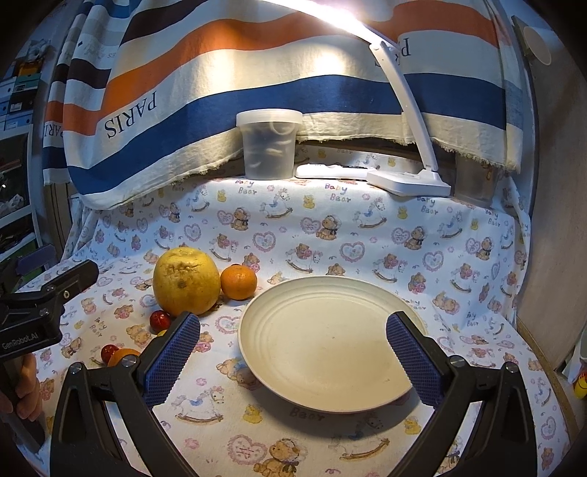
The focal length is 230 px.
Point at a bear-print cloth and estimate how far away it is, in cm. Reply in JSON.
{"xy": [447, 255], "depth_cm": 28.8}
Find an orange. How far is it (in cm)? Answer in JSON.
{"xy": [237, 279], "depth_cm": 27.3}
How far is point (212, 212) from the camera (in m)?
0.337
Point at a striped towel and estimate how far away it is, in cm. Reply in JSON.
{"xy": [151, 83], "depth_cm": 24.8}
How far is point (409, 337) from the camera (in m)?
0.083
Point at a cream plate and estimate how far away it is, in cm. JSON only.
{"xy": [312, 340], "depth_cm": 22.0}
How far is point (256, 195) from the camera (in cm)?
31.3
